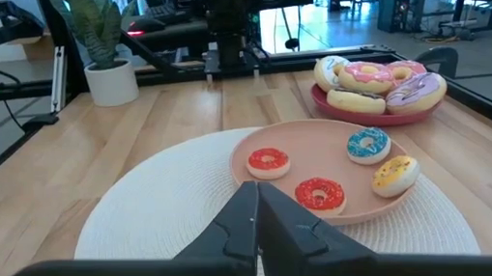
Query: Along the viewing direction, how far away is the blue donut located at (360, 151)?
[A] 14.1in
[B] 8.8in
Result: [A]
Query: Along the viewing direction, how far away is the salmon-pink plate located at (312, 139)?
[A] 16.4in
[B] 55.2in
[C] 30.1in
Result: [A]
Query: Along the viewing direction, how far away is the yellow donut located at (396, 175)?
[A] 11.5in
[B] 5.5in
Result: [A]
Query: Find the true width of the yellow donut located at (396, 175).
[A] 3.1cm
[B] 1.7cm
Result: [A]
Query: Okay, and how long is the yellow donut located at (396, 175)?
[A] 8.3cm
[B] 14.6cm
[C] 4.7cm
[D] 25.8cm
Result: [C]
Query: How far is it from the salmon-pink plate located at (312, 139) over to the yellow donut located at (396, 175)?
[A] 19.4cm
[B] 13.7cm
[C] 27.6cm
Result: [B]
